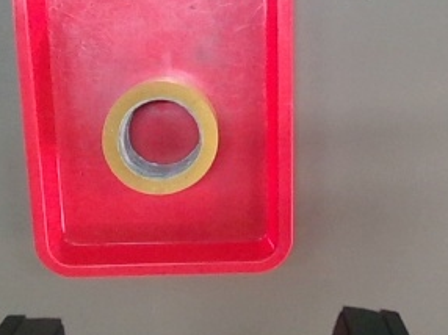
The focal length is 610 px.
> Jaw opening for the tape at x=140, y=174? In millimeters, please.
Just about 111 millimeters.
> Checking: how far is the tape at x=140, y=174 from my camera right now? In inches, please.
It's roughly 23.5 inches from the lens.
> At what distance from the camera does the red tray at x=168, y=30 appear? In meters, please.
About 0.609 meters.
